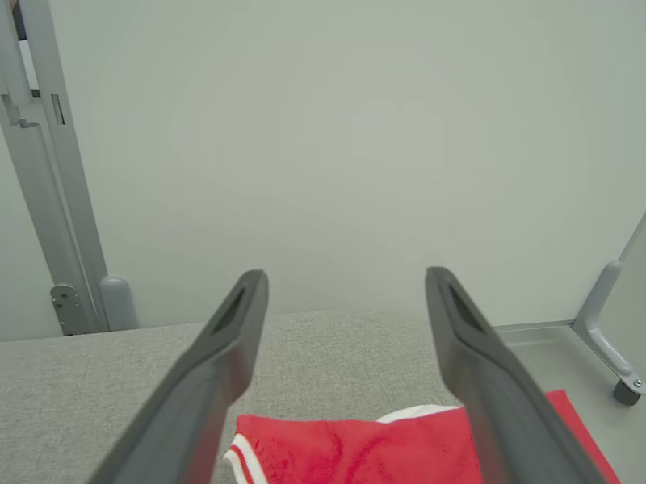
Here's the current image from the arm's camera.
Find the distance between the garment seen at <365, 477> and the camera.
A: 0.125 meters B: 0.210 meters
B

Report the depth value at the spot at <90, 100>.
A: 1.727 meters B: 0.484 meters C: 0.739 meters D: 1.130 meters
B

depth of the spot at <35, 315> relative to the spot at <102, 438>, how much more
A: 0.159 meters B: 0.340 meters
B

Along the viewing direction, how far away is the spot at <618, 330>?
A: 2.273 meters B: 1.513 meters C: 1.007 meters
C

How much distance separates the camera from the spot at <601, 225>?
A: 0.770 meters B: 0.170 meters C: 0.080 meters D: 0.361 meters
A

